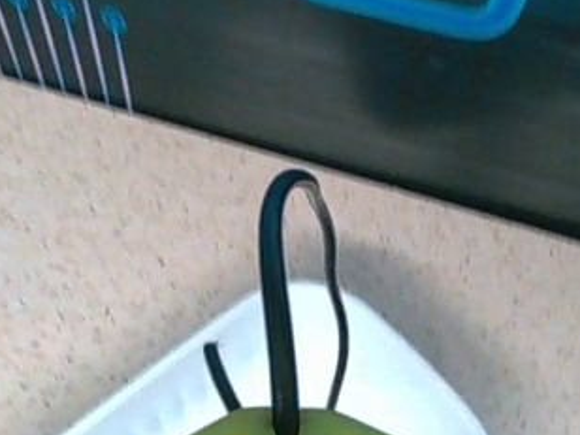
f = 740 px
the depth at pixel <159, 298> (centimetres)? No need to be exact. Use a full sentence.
Pixel <159, 298> lies at roughly 46cm from the camera.
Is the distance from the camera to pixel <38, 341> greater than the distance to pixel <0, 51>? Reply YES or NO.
NO
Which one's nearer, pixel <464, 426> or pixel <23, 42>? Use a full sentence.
Of pixel <464, 426> and pixel <23, 42>, the one in front from the camera's view is pixel <464, 426>.
